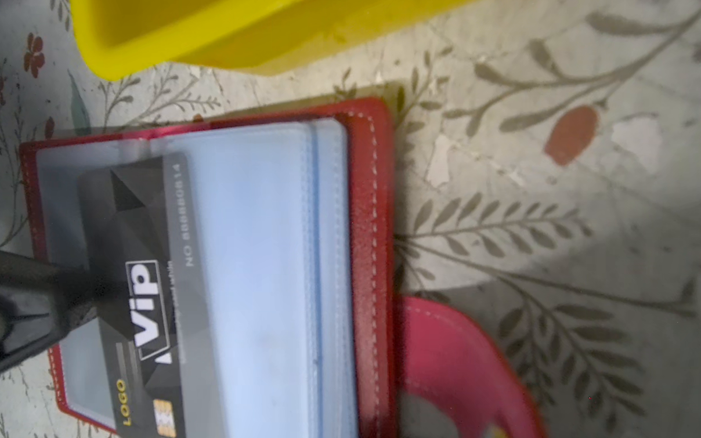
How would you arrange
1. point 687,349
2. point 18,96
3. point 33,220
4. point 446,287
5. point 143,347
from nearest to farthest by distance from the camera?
point 687,349, point 446,287, point 143,347, point 33,220, point 18,96

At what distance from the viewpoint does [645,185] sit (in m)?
0.065

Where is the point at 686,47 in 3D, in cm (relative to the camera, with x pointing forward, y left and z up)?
(6.2, -5.6, 2.7)

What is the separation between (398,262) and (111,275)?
0.097 meters

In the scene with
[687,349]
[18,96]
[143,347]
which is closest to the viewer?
[687,349]

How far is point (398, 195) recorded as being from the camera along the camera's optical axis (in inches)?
3.57

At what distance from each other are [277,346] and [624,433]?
2.99 inches

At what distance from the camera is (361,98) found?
9.4 centimetres

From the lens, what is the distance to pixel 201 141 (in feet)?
0.347

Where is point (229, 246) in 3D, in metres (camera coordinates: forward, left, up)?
(0.103, 0.030, -0.007)

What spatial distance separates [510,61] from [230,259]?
0.078 meters

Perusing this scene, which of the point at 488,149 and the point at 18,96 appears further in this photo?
the point at 18,96

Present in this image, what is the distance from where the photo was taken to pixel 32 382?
0.639ft

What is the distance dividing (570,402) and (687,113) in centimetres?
5.3

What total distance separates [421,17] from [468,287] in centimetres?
5.5

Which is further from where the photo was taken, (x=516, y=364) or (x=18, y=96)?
(x=18, y=96)

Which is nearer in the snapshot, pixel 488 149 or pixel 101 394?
pixel 488 149

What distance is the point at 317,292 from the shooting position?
89 mm

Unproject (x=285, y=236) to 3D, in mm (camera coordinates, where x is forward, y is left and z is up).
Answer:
(92, 15, -4)

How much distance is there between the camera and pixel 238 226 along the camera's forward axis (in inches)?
3.95

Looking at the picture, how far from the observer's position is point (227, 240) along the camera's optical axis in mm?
103

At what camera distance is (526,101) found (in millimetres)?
75

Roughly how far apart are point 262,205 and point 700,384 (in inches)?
3.67
